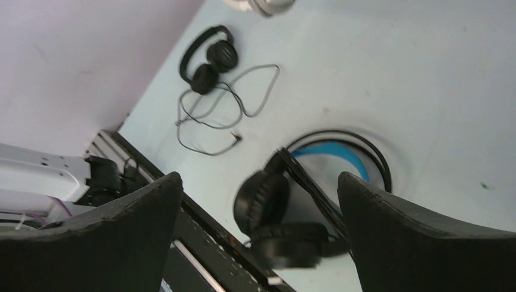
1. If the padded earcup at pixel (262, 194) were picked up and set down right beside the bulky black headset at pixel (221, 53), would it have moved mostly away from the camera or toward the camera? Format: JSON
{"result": "away from the camera"}
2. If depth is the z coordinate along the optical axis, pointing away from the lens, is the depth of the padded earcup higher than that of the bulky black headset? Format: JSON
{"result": "no"}
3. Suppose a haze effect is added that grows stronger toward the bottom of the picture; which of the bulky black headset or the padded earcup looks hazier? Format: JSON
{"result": "the padded earcup"}
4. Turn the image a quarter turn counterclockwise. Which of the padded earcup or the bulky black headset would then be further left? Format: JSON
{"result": "the bulky black headset"}
